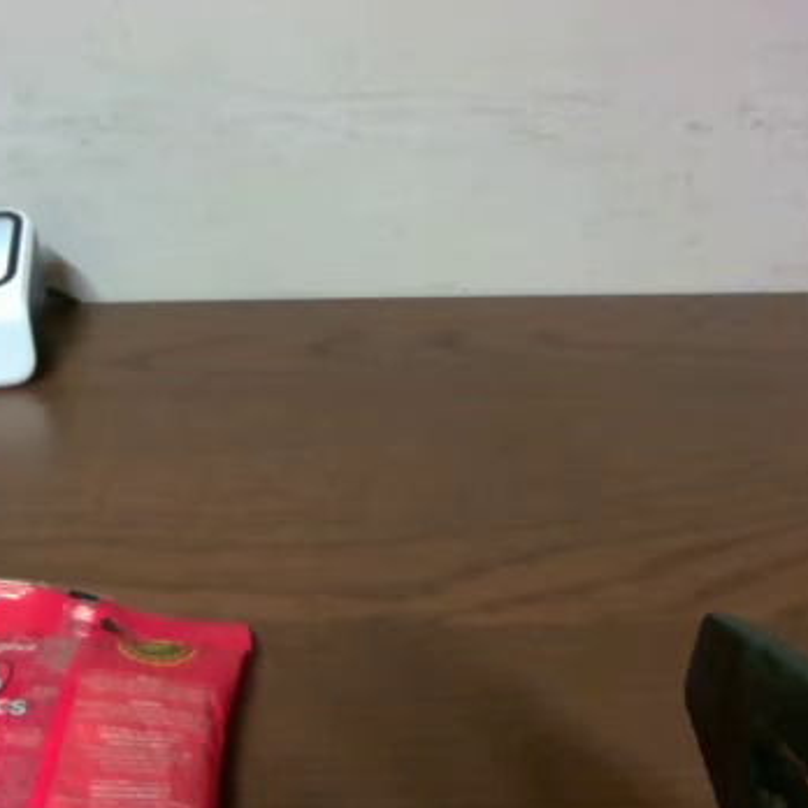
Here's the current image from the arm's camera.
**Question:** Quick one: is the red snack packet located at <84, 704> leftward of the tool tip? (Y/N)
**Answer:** Y

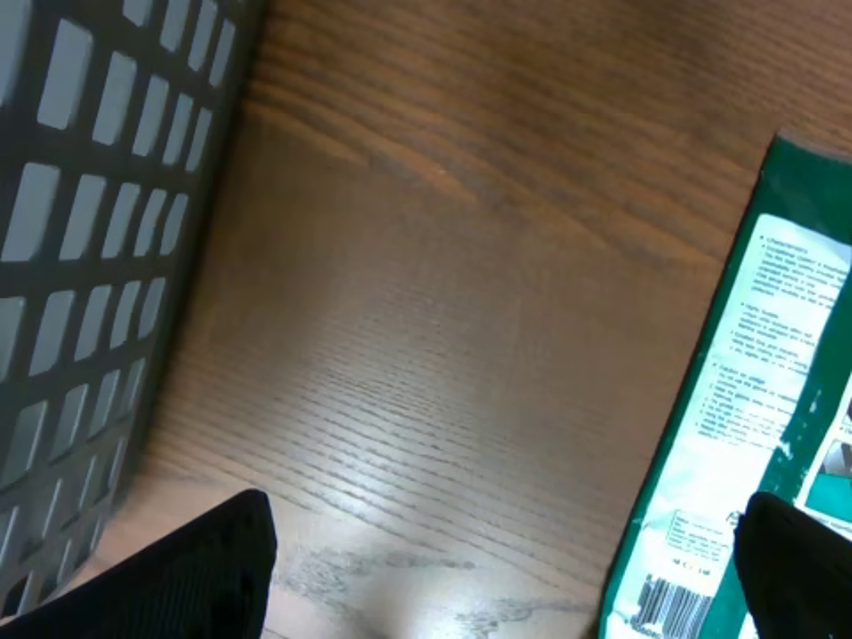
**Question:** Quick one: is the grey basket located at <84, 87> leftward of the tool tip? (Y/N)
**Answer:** Y

